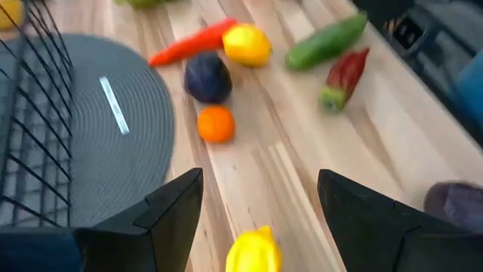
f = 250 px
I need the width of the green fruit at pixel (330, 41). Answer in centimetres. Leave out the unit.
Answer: 4.2
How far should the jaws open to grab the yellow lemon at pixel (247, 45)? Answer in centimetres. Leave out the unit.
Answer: 6.8
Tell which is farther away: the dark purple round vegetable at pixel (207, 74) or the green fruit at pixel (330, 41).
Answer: green fruit
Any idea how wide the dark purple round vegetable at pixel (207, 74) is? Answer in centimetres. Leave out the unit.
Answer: 5.2
